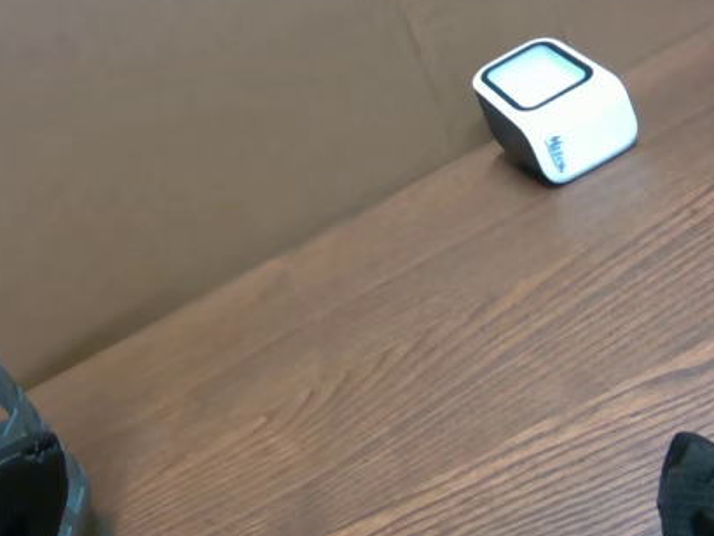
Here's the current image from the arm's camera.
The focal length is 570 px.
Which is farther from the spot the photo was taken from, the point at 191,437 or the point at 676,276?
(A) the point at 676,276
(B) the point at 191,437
B
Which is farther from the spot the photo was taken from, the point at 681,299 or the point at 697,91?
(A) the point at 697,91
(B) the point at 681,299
A
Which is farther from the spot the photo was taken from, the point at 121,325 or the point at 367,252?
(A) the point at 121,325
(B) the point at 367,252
A
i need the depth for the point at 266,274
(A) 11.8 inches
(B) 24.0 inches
B
